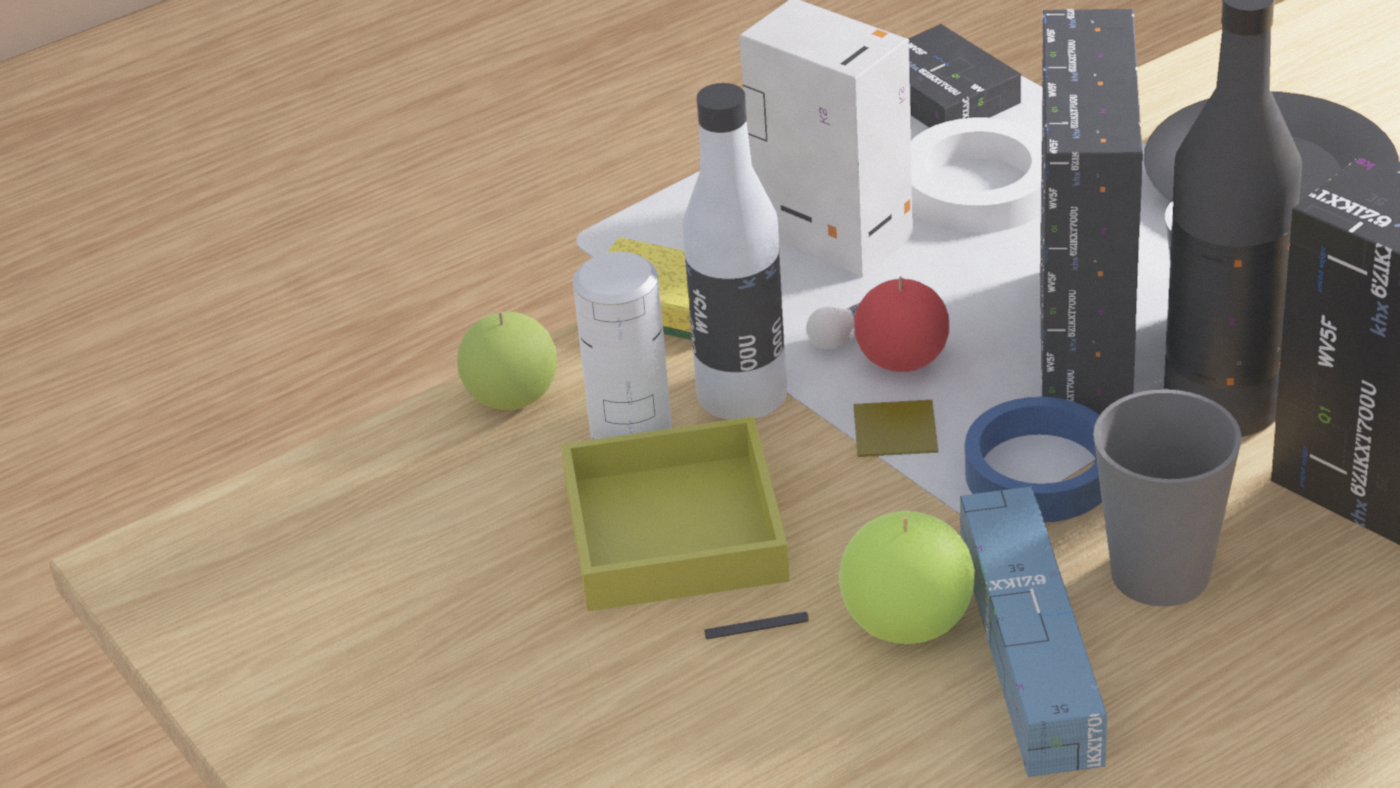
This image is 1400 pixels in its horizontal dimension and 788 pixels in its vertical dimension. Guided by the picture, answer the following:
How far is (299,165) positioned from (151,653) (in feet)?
6.992

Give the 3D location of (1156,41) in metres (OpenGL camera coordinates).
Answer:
(0.625, 0.483, -3.887)

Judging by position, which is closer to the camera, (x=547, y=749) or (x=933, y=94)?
(x=547, y=749)

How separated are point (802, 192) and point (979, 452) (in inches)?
10.82

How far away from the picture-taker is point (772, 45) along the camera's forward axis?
189.9 cm

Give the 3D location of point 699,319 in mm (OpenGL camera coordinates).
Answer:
(0, 48, -1811)

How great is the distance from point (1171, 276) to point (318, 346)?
1866 millimetres

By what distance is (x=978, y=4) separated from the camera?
399.3cm

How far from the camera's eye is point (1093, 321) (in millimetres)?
1772

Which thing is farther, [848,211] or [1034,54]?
[1034,54]

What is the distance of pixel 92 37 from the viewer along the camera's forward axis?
160.63 inches

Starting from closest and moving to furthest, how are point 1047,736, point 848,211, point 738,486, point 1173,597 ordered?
point 1047,736
point 1173,597
point 738,486
point 848,211

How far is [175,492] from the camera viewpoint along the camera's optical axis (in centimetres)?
327.0

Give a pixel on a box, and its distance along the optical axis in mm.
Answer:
(957, 79), 2101 mm

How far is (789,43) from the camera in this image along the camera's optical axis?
1899 mm

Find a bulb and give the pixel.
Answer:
(830, 326)

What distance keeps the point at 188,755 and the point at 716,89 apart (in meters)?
0.510

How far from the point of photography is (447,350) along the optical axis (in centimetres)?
344.7

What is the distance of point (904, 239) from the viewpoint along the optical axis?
1.988 meters
